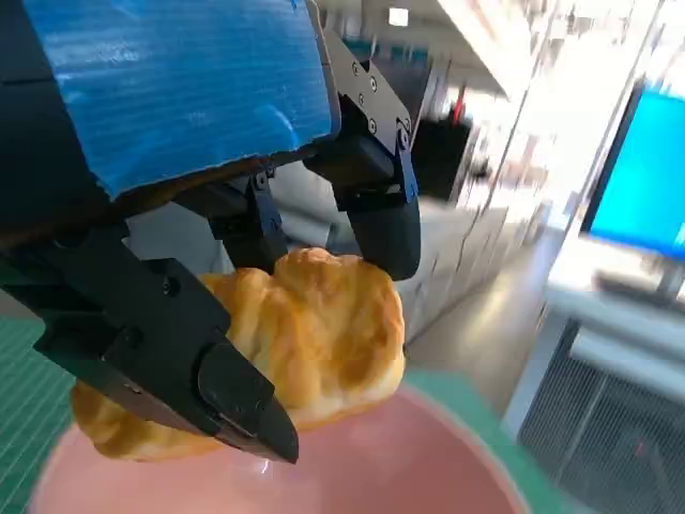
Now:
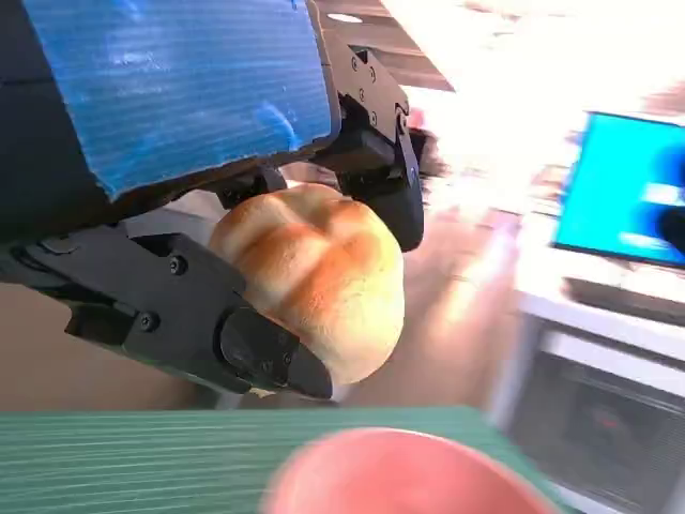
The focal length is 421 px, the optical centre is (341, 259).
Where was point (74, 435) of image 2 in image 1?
[18, 339]
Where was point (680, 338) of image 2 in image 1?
out of view
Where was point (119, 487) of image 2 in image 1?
[42, 392]
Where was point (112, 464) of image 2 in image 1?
[46, 370]
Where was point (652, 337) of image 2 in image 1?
out of view
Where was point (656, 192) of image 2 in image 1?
out of view
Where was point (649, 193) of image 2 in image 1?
out of view
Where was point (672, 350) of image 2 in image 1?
out of view
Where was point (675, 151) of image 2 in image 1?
out of view
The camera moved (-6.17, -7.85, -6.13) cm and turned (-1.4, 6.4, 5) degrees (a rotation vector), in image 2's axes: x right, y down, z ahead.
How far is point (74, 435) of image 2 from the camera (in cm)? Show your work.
In image 1: (18, 339)
Lens distortion: small
Corrected for the turn = (18, 339) rotated by (1.4, -6.4, -5) degrees = (-53, 368)
Disparity in x = -53 − 74 = -127 px
Pixels from centre = -53 − 341 = -394 px
Depth = (focal length × move right − pixels from centre × move ahead) ÷ disparity = (421 × (-6.17) − (-394) × (-6.13)) ÷ (-127) = (-2597.57 − 2415.22) ÷ (-127) = -5012.79 ÷ (-127) = 39.5 cm
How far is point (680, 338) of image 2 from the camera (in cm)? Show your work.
In image 1: out of view, so can't triangulate
Depth ≈ 90.2 cm
